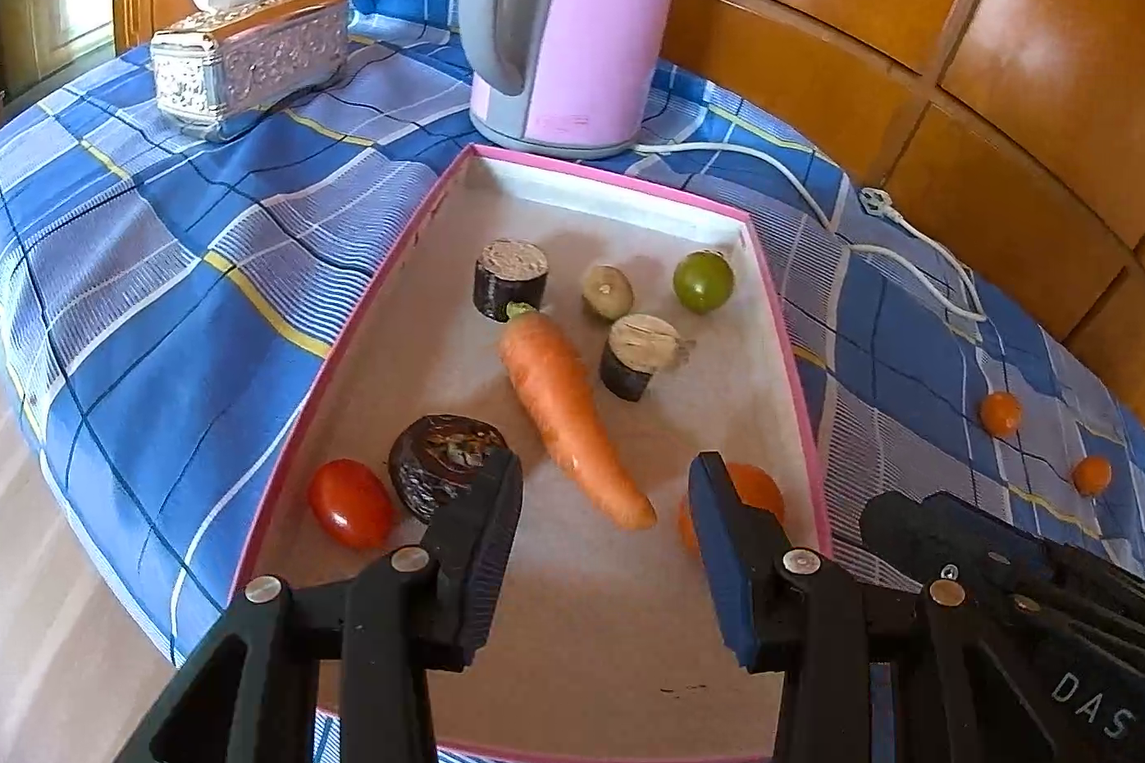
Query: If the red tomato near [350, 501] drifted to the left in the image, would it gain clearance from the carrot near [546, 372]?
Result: Yes.
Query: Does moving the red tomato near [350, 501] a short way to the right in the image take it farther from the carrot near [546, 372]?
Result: No.
